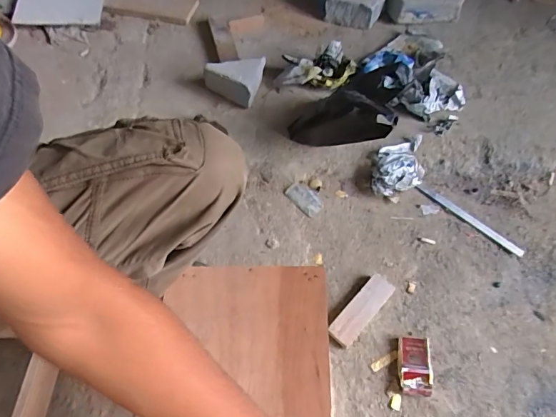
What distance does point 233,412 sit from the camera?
13.96 inches

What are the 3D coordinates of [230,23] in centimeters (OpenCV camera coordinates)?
(-13.0, -50.4, 114.4)

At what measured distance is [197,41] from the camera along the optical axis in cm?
113.6

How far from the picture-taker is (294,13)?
125.3cm

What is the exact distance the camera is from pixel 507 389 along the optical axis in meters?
0.721

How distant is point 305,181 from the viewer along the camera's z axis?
3.083ft

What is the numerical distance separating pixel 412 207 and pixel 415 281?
0.585 ft

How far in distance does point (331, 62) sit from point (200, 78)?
33.3 centimetres

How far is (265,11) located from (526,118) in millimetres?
802

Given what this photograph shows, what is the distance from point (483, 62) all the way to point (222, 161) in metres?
1.046

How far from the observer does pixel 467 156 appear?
0.978 meters

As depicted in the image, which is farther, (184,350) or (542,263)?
(542,263)

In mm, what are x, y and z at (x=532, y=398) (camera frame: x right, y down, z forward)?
(449, 336, 714)

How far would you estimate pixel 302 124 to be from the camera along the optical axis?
0.916m

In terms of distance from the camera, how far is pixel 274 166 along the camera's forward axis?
3.076 ft

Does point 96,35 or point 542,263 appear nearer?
point 542,263

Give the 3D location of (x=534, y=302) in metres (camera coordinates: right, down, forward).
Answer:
(0.516, 0.189, 0.811)

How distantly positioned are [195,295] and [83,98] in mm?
678

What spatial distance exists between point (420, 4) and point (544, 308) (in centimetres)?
90.7

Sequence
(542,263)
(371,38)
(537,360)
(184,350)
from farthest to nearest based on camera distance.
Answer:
(371,38), (542,263), (537,360), (184,350)

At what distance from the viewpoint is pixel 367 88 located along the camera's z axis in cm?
89.0

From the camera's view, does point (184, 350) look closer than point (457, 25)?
Yes

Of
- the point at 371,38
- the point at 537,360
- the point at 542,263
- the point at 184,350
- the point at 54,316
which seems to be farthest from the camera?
the point at 371,38
